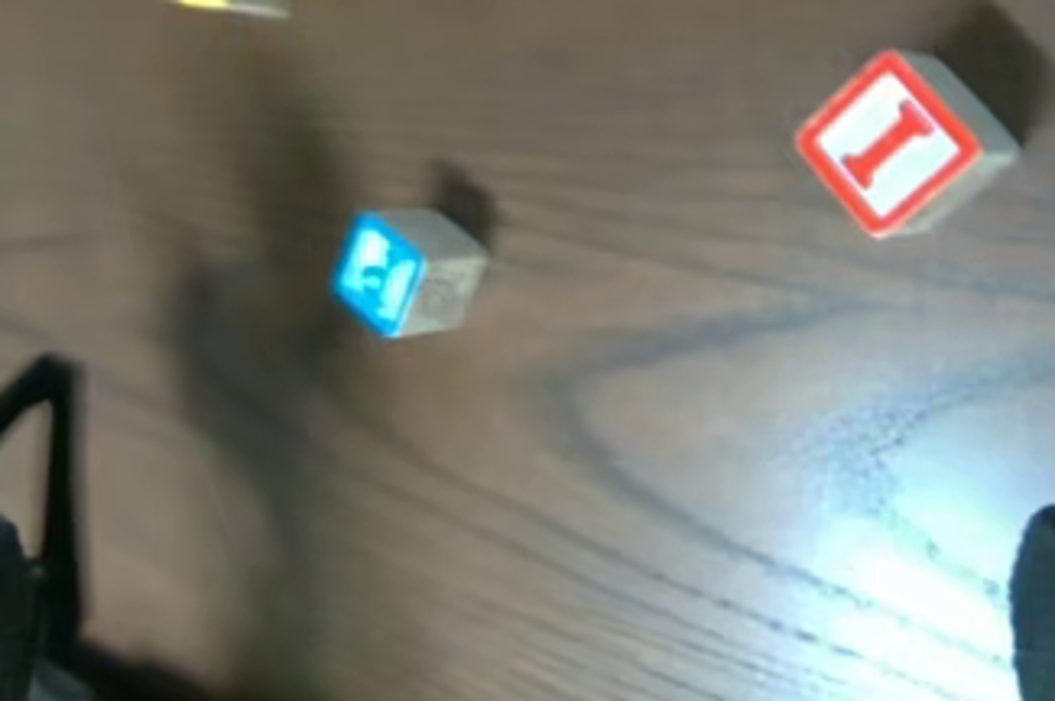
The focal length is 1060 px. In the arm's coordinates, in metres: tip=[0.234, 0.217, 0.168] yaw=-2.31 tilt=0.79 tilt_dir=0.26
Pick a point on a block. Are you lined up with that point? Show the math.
Block: at (900, 144)
Spot straight below the gripper: (1042, 349)
Gap right in the image ≈ -0.021 m
Gap up in the image ≈ 0.044 m
Image right, in the arm's axes = (cos(yaw), sin(yaw)) = (cos(-2.31), sin(-2.31)) = (-0.674, -0.739)
Image up, in the arm's axes = (-sin(yaw), cos(yaw)) = (0.739, -0.674)
Move = gap right × image right + gap up × image up = -0.021 × (-0.674, -0.739) + 0.044 × (0.739, -0.674) = (0.047, -0.014) m
Goal = tip + move = (0.234, 0.217) + (0.047, -0.014) = (0.281, 0.203) m
Distance to move = √(0.047² + (-0.014)²) = 0.049 m
Lined up (within 0.02 m)? 0.049 ≥ 0.02, so no
